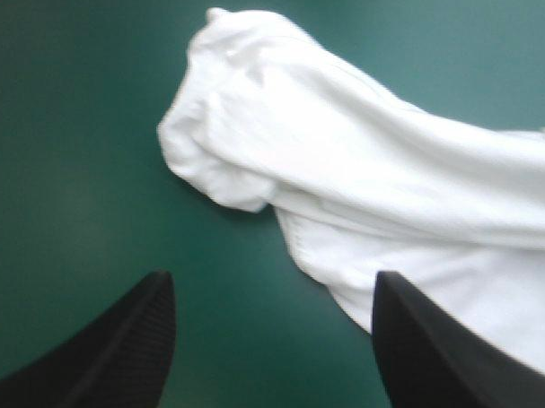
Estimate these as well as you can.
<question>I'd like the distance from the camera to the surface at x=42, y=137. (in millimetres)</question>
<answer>345 millimetres</answer>
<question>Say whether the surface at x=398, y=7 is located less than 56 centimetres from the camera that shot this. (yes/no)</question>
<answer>yes</answer>
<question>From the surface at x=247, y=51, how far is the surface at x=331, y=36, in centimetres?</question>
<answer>7.2 centimetres</answer>
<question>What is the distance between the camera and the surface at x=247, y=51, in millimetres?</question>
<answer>295 millimetres</answer>
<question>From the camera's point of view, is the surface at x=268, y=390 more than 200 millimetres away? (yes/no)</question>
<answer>yes</answer>
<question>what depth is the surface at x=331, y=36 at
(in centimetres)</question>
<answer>32.7 centimetres</answer>
